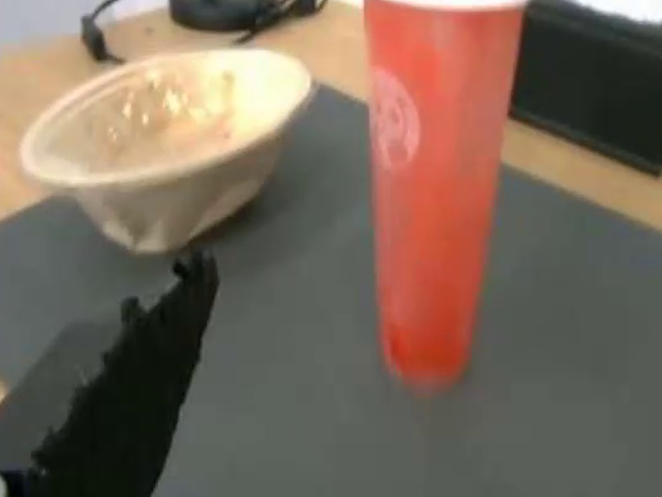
From the camera's point of view, is the white bowl or the cup farther away?
The white bowl.

How much does the white bowl measure along its longest side, in centimetres?
19.1 centimetres.

